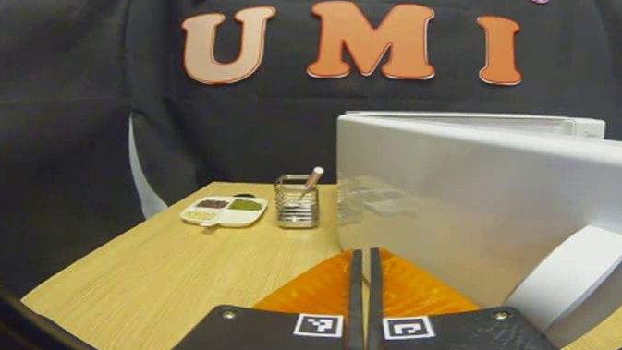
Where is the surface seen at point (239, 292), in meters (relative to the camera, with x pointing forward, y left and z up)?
(0.341, 0.094, -0.169)

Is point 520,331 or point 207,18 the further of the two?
point 207,18

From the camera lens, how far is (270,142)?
894mm

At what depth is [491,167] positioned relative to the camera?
0.478 feet

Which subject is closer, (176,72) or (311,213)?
(311,213)

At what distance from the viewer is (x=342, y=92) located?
80.8cm

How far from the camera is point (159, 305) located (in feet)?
0.95

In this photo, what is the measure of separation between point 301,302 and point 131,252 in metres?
0.43

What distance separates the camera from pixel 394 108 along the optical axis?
0.79 m

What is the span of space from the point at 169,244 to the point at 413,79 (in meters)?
0.77

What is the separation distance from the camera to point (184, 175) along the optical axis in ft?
3.57

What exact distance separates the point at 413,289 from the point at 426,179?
0.397 ft

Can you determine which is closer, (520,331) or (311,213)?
(520,331)

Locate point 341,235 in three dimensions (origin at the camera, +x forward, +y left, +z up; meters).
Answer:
(0.420, -0.042, -0.101)

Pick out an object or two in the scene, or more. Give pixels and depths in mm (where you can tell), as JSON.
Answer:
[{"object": "wire holder", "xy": [297, 201]}, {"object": "sectioned dish", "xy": [223, 211], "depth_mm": 611}]

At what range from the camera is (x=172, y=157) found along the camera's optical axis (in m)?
1.06

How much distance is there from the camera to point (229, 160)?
935mm

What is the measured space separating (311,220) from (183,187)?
2.439 ft
